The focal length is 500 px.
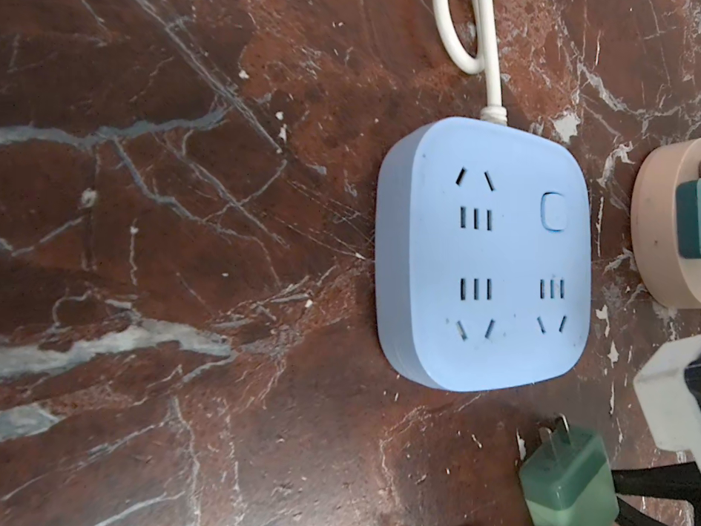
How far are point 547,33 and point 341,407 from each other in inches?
7.93

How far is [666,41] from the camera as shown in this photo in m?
0.30

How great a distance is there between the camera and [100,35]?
0.17m

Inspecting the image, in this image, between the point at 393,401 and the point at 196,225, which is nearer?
the point at 196,225

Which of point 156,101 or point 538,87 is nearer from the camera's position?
point 156,101

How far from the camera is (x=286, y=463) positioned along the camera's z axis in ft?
0.60

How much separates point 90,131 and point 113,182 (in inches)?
0.55

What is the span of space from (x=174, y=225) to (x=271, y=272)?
3.2cm

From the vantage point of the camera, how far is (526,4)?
0.24m

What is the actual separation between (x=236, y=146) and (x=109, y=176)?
3.6cm

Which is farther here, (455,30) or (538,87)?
(538,87)

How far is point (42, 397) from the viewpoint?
0.16m

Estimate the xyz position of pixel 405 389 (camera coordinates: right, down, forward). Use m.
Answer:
(0.024, 0.048, 0.204)

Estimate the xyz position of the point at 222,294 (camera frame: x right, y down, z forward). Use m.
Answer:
(-0.038, 0.010, 0.178)

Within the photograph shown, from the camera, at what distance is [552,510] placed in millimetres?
205

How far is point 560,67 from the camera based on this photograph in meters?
0.25

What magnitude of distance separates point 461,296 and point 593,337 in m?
0.12

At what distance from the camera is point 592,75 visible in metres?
0.26

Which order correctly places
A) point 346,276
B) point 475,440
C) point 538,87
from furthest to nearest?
point 538,87 → point 475,440 → point 346,276

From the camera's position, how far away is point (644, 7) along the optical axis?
0.29 m

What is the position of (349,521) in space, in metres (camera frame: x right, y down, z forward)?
(0.001, 0.091, 0.192)

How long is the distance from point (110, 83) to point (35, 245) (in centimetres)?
4.7

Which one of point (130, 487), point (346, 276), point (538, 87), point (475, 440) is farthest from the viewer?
point (538, 87)
